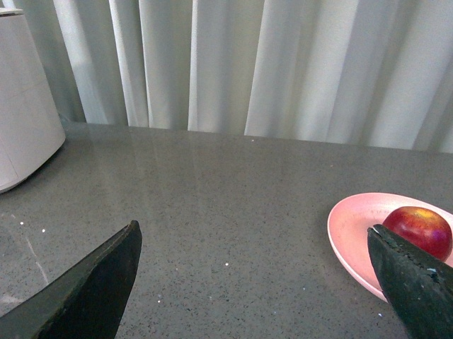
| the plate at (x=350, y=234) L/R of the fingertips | right |
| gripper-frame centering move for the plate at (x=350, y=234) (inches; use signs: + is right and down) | 7.1, 8.8 |
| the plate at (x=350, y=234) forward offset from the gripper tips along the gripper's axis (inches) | 9.7 |
